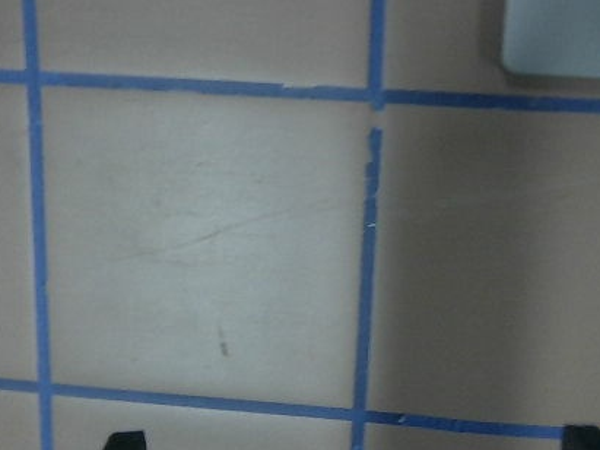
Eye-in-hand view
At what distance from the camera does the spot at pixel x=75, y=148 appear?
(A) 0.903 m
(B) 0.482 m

B

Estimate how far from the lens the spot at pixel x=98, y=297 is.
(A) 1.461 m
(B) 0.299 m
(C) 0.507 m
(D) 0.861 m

C

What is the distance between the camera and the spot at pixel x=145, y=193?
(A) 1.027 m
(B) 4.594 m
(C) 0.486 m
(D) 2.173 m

C

